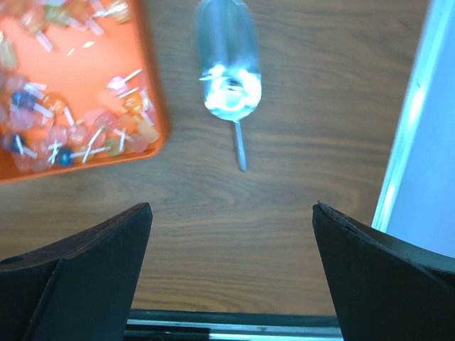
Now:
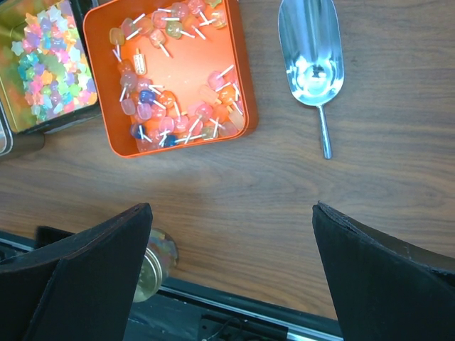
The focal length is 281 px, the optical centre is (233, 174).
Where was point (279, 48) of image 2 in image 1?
[191, 54]
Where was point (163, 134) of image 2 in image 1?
[53, 147]
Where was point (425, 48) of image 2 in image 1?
[325, 69]
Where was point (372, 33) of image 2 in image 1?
[283, 49]
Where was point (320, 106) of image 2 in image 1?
[237, 121]
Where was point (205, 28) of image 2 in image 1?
[101, 20]
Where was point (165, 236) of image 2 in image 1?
hidden
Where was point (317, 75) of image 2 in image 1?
[232, 88]
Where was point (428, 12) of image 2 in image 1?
[328, 37]
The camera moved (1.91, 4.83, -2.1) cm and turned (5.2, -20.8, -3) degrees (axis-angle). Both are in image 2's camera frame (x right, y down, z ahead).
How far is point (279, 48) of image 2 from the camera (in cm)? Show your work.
In image 1: (191, 54)
Lens distortion: small
Without the rotation = (191, 54) rotated by (-5.2, 20.8, 3) degrees = (300, 82)
Parallax in y = 82 - 48 = 34 px
Pixels from centre = 82 - 174 = -92 px
Depth = (focal length * move down - pixels from centre * move ahead) / parallax = (281 * 4.83 - (-92) * (-2.1)) / 34 = (1357.23 - 193.2) / 34 = 1164.03 / 34 = 34.2 cm
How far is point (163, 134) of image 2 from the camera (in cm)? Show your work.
In image 1: (53, 147)
Lens distortion: small
Without the rotation = (53, 147) rotated by (-5.2, 20.8, 3) degrees = (175, 169)
Parallax in y = 169 - 134 = 35 px
Pixels from centre = 169 - 174 = -5 px
Depth = (focal length * move down - pixels from centre * move ahead) / parallax = (281 * 4.83 - (-5) * (-2.1)) / 35 = (1357.23 - 10.5) / 35 = 1346.73 / 35 = 38.5 cm
